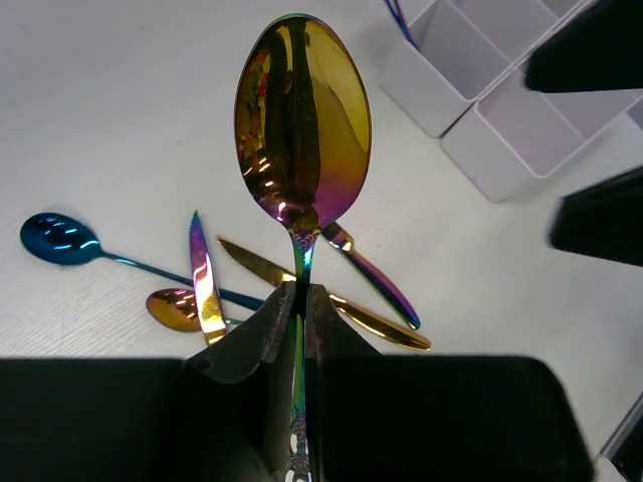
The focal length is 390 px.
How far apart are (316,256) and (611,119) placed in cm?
29.9

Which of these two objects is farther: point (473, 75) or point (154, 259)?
point (473, 75)

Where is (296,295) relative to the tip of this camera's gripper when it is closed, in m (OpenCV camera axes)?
(-0.002, 0.000, -0.010)

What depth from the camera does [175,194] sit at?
351 millimetres

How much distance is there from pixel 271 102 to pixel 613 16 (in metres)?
0.111

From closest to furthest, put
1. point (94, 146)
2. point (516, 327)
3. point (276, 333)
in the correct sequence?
point (276, 333)
point (94, 146)
point (516, 327)

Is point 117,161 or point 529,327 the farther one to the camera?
point 529,327

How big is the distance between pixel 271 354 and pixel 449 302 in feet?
1.054

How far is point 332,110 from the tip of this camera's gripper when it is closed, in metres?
0.068

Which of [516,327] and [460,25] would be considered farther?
[516,327]

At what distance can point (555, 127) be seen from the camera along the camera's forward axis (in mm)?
360

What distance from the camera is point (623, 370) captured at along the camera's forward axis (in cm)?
40.1

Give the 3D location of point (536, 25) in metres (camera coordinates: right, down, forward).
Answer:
(0.203, -0.206, 0.360)

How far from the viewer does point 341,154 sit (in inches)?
4.63

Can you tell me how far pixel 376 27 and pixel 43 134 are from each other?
35.9 centimetres

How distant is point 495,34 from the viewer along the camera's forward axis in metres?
0.394

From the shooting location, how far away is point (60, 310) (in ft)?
1.015

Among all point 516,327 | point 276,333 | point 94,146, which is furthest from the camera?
point 516,327

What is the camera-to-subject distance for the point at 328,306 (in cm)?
11.6

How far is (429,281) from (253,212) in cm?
18.1

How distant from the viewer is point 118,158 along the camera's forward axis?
1.144 feet

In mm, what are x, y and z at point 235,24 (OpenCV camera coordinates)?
(-86, -233, 408)

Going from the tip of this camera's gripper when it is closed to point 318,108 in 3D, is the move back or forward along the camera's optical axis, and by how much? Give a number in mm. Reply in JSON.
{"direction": "back", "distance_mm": 39}

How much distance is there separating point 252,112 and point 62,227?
0.263 meters

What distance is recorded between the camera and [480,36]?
13.98 inches

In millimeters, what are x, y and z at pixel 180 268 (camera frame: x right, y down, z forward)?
(-118, 18, 336)

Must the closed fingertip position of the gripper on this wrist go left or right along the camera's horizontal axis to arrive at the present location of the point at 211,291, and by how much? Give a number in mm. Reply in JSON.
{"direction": "left", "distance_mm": 84}
